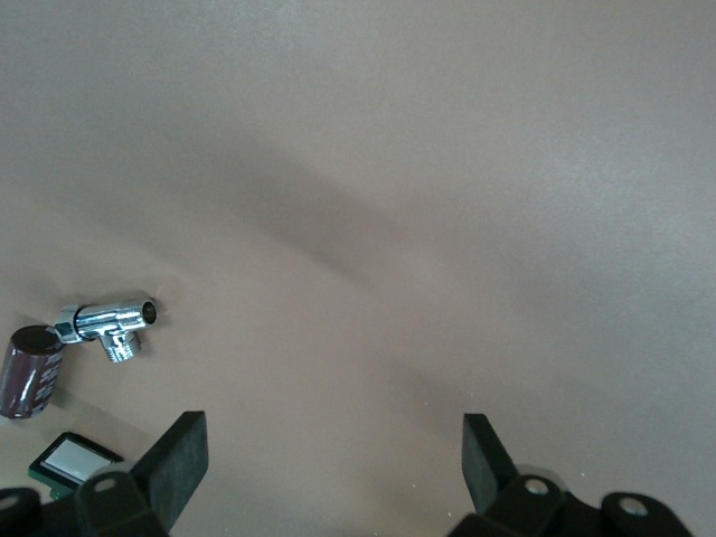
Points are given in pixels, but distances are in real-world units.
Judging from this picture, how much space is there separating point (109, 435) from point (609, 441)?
352 mm

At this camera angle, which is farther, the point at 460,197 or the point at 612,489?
the point at 612,489

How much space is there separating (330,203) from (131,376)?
0.192 meters

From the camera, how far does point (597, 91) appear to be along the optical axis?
209 millimetres

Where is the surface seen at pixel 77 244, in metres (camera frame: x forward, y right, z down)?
(0.273, -0.180, -0.018)

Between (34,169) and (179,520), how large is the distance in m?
0.281

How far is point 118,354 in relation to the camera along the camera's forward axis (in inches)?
10.84

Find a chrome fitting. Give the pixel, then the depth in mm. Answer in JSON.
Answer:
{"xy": [106, 322], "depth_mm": 267}

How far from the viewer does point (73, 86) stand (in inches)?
9.44

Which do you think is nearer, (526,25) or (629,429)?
(526,25)

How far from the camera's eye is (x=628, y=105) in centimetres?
21.0

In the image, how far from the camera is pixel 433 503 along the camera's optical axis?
0.308 meters

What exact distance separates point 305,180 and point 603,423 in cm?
23.5

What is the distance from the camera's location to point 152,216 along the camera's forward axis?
0.853 feet

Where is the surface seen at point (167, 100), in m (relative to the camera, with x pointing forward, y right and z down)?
(0.236, -0.106, -0.095)

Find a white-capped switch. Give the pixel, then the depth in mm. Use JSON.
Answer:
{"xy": [75, 459], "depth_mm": 314}

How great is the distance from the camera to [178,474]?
0.129 metres

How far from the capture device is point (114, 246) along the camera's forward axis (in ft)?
0.886

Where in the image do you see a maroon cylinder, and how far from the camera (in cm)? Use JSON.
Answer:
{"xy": [28, 371], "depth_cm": 28.0}

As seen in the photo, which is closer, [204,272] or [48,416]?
[204,272]
